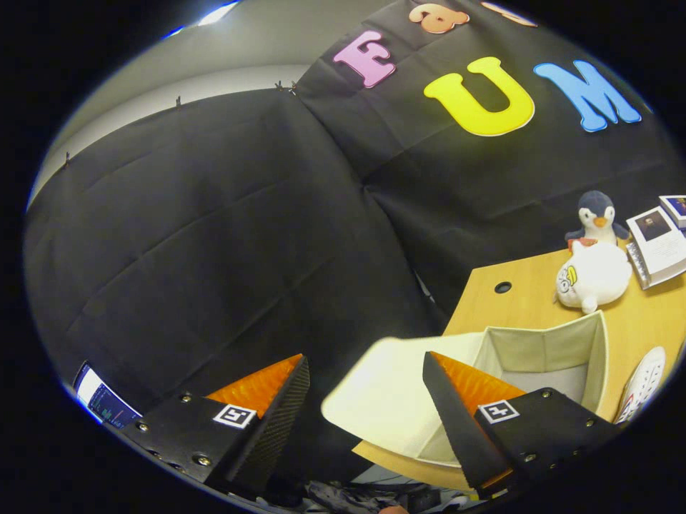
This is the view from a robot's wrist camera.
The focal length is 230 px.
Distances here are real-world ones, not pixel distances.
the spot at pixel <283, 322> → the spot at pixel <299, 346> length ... 4 inches
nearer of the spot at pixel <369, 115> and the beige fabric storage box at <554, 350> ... the beige fabric storage box at <554, 350>
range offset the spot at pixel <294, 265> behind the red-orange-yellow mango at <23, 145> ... can't see any red-orange-yellow mango
